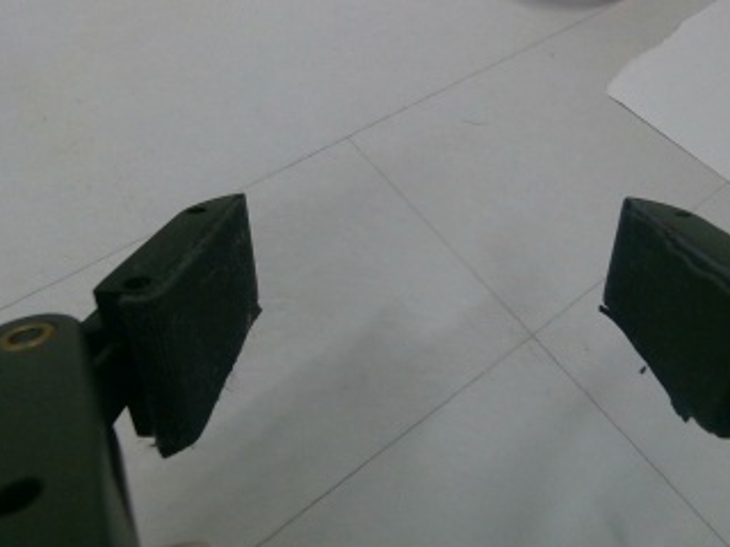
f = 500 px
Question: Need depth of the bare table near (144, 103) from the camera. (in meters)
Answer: 0.181 m

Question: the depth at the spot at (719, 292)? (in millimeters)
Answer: 71 mm

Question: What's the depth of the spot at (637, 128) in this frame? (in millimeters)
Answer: 174 mm

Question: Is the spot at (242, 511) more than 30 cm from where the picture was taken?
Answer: No

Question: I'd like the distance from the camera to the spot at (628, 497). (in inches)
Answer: 4.4 in

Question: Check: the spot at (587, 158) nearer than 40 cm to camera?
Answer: Yes

